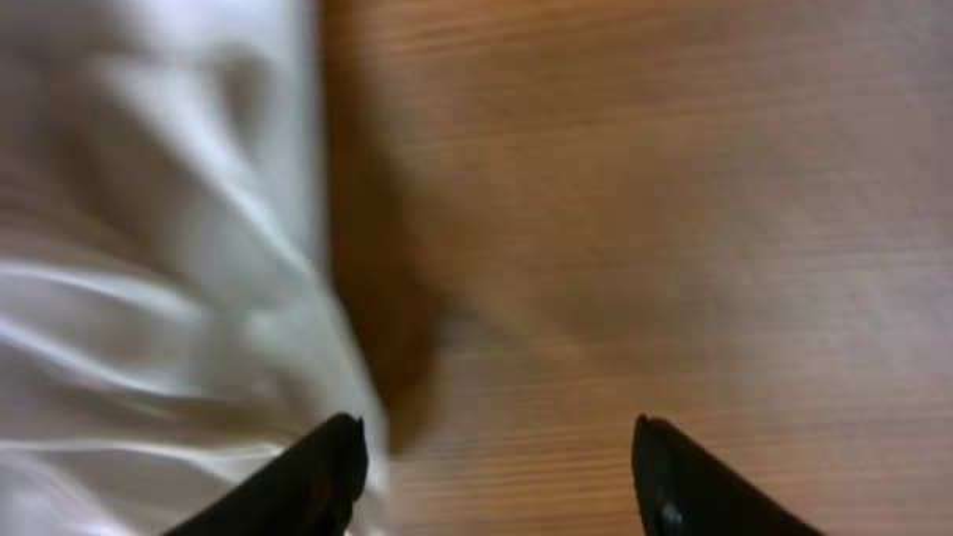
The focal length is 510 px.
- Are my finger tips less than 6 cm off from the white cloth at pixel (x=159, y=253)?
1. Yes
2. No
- 2
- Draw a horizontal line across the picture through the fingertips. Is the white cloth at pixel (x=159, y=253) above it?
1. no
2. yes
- 2
